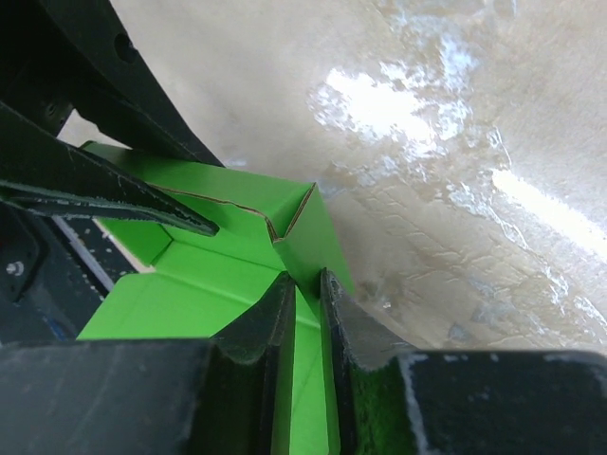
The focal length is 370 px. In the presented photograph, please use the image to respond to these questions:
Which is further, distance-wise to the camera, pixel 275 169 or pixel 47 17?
pixel 275 169

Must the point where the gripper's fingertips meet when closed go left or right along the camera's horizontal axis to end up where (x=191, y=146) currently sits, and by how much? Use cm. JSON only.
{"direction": "left", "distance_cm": 4.7}

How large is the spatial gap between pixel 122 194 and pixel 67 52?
46mm

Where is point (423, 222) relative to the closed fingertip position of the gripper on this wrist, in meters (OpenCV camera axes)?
(0.062, -0.024, 0.053)

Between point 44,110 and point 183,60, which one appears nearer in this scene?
point 44,110

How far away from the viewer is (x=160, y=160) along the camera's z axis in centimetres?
15.0

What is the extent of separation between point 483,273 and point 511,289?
0.015 meters

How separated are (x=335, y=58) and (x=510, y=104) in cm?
10.4

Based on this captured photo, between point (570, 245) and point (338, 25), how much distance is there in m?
0.178

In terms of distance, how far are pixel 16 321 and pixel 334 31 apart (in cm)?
38.4

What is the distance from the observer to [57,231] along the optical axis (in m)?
0.339

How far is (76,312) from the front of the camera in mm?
320

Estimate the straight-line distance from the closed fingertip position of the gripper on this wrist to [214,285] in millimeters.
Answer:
70

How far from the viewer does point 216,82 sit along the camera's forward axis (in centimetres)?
26.6

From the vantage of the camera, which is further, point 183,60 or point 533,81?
point 183,60

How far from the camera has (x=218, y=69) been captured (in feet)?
0.870

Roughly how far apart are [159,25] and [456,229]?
27.3 cm

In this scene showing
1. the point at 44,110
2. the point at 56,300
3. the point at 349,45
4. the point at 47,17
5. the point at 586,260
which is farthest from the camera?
the point at 56,300

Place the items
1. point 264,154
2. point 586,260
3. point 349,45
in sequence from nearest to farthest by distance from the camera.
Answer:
1. point 586,260
2. point 349,45
3. point 264,154

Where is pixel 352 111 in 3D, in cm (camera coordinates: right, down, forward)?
(2.5, -7.2, 22.1)

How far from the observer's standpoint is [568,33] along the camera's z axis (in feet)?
0.576

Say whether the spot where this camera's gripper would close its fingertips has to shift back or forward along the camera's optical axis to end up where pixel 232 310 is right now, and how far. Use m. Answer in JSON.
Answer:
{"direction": "forward", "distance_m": 0.038}

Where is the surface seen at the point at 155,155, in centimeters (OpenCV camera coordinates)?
(-6.5, -3.2, 15.4)

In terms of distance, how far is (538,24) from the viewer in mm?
181

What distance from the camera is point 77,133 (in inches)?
13.03

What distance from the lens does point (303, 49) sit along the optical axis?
23.6 cm

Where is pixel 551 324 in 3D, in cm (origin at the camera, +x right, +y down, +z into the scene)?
(11.4, 4.3, 17.5)
